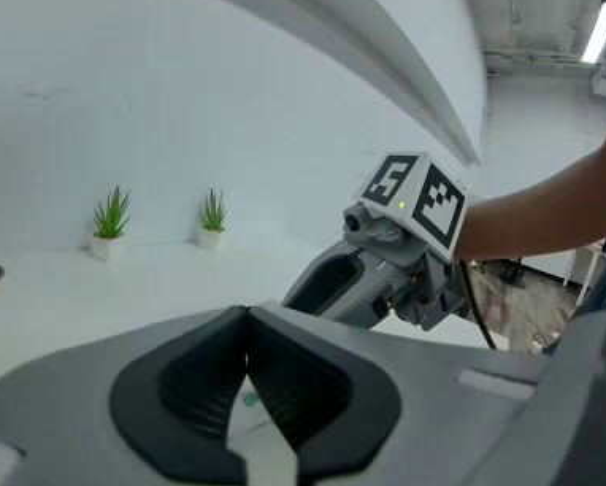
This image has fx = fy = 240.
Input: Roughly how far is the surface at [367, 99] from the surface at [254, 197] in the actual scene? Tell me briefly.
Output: As the crow flies, the surface at [367, 99] to the surface at [254, 197] is 646 mm.
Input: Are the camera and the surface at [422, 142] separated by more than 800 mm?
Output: yes
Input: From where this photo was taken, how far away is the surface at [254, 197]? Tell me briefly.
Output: The depth of the surface at [254, 197] is 617 mm.
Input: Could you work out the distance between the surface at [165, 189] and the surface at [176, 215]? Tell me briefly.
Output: The Euclidean distance from the surface at [165, 189] to the surface at [176, 215] measures 65 mm.
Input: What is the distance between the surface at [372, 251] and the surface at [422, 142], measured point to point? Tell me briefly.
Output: Between the surface at [372, 251] and the surface at [422, 142], the distance is 1601 mm.
